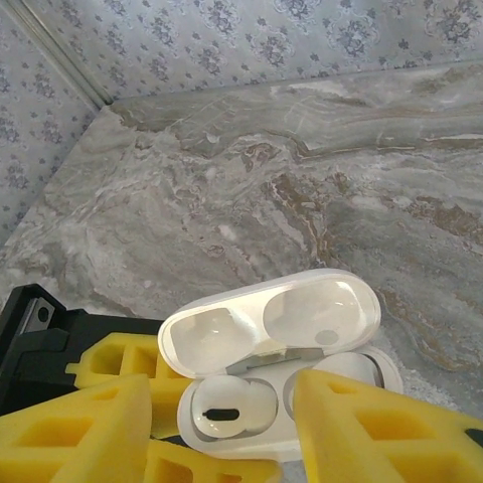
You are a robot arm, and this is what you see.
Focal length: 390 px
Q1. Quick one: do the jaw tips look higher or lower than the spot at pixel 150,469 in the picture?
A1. Higher.

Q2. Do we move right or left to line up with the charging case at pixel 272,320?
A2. Right.

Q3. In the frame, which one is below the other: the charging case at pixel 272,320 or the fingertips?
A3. The fingertips.

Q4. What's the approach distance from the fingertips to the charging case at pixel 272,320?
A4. 0.6 inches.

